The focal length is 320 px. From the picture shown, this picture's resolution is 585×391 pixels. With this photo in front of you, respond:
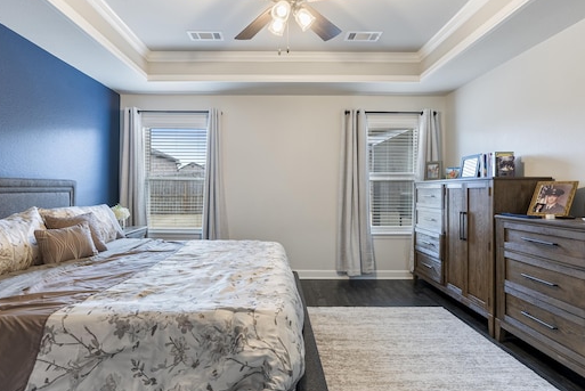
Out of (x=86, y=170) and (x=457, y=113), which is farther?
(x=457, y=113)

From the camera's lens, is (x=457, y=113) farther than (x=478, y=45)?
Yes

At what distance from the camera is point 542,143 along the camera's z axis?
2889 mm

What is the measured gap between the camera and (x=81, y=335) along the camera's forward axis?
3.70 ft

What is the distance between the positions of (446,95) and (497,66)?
977 mm

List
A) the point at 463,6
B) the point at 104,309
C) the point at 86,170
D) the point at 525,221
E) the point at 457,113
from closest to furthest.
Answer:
the point at 104,309 < the point at 525,221 < the point at 463,6 < the point at 86,170 < the point at 457,113

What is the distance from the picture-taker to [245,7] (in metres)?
2.81

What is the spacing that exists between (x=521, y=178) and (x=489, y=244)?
0.60m

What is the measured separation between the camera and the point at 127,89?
13.0ft

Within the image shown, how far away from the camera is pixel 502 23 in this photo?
8.41 feet

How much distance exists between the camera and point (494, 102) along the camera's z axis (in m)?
3.48

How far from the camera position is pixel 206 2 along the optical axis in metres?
2.72

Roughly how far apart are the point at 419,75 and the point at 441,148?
1.08 m

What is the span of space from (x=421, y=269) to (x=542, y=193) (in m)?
1.68

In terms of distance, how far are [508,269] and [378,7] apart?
2.44 metres

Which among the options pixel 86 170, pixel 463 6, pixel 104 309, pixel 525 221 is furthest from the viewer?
pixel 86 170

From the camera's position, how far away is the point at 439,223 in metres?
3.60

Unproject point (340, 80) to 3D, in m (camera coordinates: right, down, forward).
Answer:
(0.55, -1.35, 3.76)

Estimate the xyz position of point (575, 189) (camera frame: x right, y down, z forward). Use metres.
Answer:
(2.06, -0.04, 2.45)

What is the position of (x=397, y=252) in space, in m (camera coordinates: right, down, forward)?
(1.40, 0.77, 4.37)

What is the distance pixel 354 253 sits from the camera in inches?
165

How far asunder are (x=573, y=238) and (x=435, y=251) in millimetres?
1663
